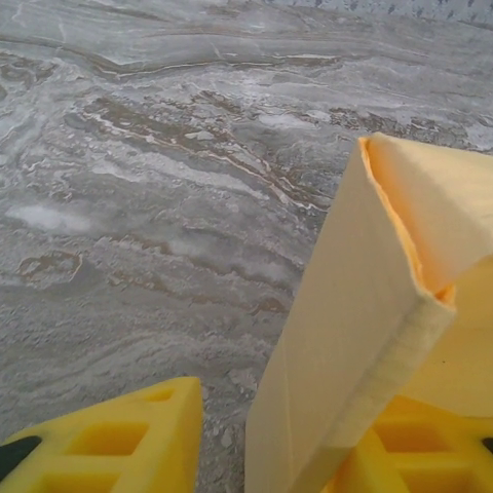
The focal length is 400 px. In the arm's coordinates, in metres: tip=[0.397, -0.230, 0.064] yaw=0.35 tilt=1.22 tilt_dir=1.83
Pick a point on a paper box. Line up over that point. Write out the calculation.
Paper box: pixel (372, 308)
Spot straight below the gripper: (224, 457)
Gap right in the picture: about 0.004 m
Gap up in the picture: about -0.006 m, after correcting for the viewing angle (in raw pixels, the point is above the landing spot)
Picture right, in the arm's axes = (cos(yaw), sin(yaw)) = (cos(0.35), sin(0.35)) = (0.939, 0.343)
Picture up, in the arm's axes = (-sin(yaw), cos(yaw)) = (-0.343, 0.939)
Move = gap right * picture right + gap up * picture up = 0.004 * (0.939, 0.343) + (-0.006) * (-0.343, 0.939) = (0.006, -0.004) m
Target = tip + move = (0.397, -0.230) + (0.006, -0.004) = (0.403, -0.234) m
Length of the move = sqrt(0.006^2 + (-0.004)^2) = 0.007 m
Lined up to begin with (within 0.02 m)? 0.007 < 0.02, so yes
